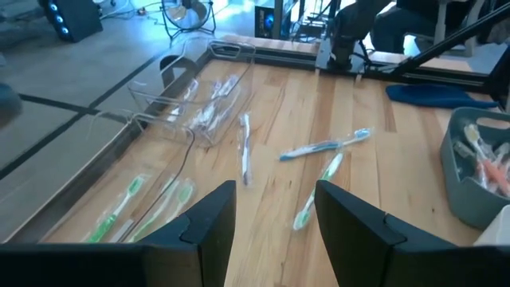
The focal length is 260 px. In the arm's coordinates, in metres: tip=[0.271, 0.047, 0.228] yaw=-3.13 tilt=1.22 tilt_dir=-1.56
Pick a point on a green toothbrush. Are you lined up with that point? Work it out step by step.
Green toothbrush: at (135, 186)
Spot straight below the gripper: below the image
Gap right in the image ≈ -0.205 m
Gap up in the image ≈ 0.199 m
Image right, in the arm's axes = (cos(yaw), sin(yaw)) = (cos(-3.13), sin(-3.13)) = (-1.000, -0.012)
Image up, in the arm's axes = (-sin(yaw), cos(yaw)) = (0.012, -1.000)
Move = gap right × image right + gap up × image up = -0.205 × (-1.000, -0.012) + 0.199 × (0.012, -1.000) = (0.207, -0.197) m
Goal = tip + move = (0.271, 0.047) + (0.207, -0.197) = (0.478, -0.150) m
Distance to move = √(0.207² + (-0.197)²) = 0.286 m
Lined up (within 0.02 m)? 0.286 ≥ 0.02, so no
